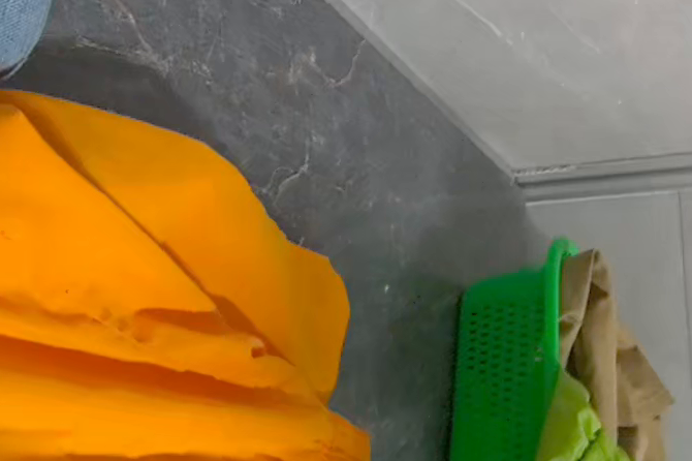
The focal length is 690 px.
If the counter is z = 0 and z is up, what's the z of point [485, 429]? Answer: 4.0 centimeters
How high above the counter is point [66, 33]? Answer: 0.0 centimeters
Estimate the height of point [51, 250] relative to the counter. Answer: 3.3 centimeters
